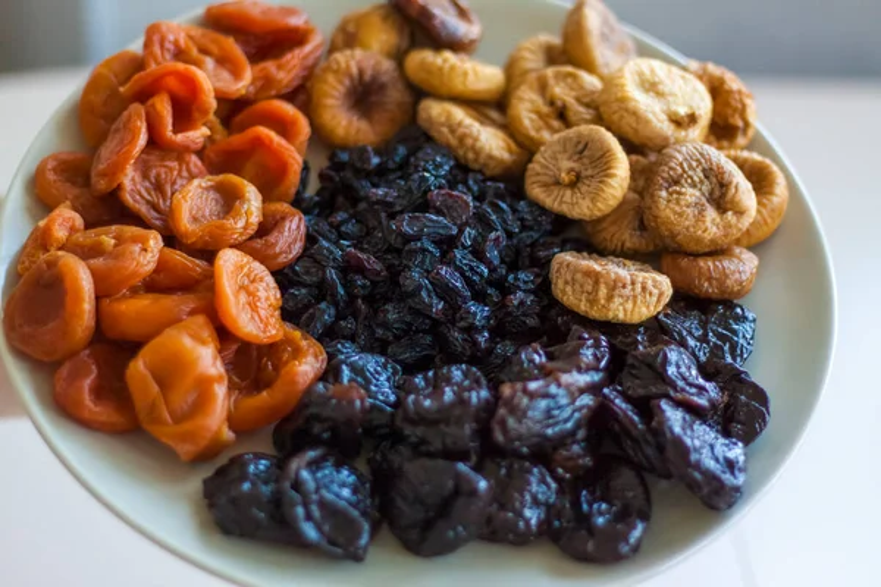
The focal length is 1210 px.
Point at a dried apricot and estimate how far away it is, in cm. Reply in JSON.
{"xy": [182, 389], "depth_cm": 38.0}
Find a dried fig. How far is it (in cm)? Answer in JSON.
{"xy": [608, 286], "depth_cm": 40.7}
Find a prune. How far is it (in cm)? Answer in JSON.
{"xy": [328, 504], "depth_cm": 36.6}
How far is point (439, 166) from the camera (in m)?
0.454
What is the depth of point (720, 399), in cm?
39.9
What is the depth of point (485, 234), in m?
0.438
